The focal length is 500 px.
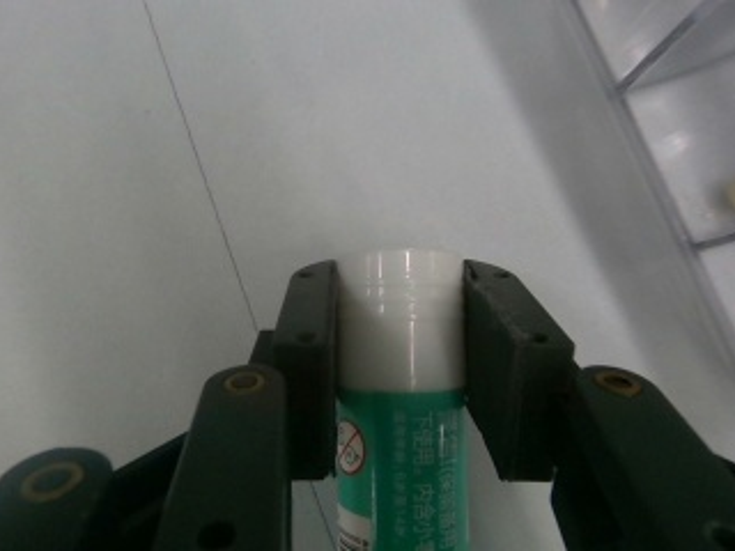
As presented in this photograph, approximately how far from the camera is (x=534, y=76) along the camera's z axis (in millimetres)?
124

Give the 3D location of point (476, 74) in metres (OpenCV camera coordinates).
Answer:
(0.027, -0.050, 0.125)

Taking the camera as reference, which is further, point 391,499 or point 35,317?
point 35,317

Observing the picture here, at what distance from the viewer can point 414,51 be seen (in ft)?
0.413

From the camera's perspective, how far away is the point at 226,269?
0.391 ft

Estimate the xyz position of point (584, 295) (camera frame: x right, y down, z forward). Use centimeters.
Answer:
(5.1, 0.5, 11.8)

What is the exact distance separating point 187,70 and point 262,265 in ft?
0.179

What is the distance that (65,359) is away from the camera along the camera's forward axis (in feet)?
0.384

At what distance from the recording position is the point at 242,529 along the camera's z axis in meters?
0.045

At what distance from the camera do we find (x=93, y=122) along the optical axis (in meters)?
0.124

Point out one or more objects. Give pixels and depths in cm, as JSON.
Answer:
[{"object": "glue stick", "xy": [403, 379], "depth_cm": 7.4}]

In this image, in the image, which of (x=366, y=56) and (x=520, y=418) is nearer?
(x=520, y=418)

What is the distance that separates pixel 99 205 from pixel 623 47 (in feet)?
0.444

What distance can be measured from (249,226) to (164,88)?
0.140 feet

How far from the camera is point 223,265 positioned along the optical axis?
4.70 inches

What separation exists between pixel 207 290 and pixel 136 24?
73 mm

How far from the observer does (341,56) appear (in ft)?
0.413
